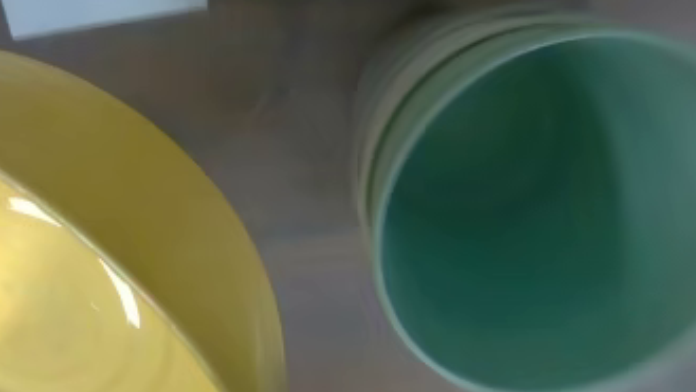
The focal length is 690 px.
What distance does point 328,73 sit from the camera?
0.833 ft

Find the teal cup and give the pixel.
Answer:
(563, 225)

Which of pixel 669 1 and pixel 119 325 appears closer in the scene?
pixel 119 325

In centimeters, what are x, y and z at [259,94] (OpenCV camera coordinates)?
(-3.3, -3.8, 25.4)

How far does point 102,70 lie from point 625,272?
0.184 metres

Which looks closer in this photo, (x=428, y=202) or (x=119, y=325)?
(x=119, y=325)

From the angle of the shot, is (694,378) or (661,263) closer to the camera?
(661,263)

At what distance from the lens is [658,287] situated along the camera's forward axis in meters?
0.159

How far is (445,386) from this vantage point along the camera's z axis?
0.309 metres

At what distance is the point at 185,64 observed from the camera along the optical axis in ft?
0.811

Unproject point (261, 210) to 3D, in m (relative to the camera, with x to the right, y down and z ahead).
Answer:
(-0.035, 0.006, 0.270)

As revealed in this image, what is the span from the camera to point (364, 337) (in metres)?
0.295

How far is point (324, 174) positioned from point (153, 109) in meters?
0.070

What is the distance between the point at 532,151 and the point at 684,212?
0.294ft

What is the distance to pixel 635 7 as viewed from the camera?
25.7 centimetres

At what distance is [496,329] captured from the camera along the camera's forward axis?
0.174m

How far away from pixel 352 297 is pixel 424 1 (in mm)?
121

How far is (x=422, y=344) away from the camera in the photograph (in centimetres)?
15.8
